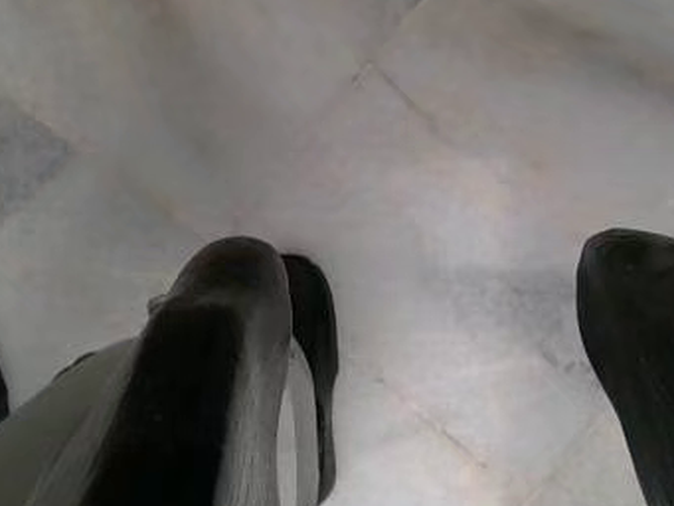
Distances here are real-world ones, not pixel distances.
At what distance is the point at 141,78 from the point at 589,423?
0.454m

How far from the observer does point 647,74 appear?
2.078 feet

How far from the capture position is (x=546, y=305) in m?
0.641

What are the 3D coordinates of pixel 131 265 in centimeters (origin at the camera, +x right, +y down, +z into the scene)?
(-16.5, 1.0, 64.7)

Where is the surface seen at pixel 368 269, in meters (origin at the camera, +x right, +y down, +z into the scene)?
(0.025, 0.013, 0.643)

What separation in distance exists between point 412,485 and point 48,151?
0.396 metres

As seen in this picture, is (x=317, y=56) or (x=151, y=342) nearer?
(x=151, y=342)

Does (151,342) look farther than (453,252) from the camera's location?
No

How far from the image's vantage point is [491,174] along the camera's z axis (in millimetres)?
639

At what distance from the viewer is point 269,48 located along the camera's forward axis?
641 millimetres

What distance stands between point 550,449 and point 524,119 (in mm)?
264

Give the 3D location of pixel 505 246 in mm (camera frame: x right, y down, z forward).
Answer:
(134, -6, 640)

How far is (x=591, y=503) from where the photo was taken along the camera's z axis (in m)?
0.642

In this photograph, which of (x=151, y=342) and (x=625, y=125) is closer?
(x=151, y=342)

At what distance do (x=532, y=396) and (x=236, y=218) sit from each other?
27.6 centimetres

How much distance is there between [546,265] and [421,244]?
10.1 centimetres

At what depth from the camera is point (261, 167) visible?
0.643m

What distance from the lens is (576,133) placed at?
2.087ft

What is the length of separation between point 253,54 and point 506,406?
347 mm

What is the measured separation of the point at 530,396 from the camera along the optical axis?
643 millimetres

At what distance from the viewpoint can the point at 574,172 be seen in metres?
0.637
